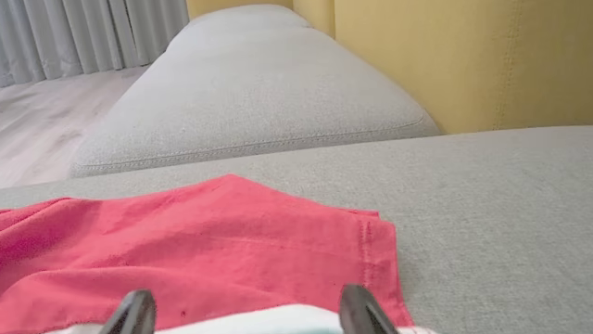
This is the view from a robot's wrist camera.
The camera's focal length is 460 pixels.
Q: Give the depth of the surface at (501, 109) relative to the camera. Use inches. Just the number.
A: 25
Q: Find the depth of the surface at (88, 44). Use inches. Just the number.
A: 143
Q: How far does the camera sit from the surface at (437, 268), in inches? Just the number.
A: 10
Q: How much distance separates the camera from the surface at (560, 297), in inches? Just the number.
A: 9
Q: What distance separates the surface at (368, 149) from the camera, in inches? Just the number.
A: 18
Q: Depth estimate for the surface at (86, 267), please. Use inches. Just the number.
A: 9
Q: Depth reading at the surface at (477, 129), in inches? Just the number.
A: 26
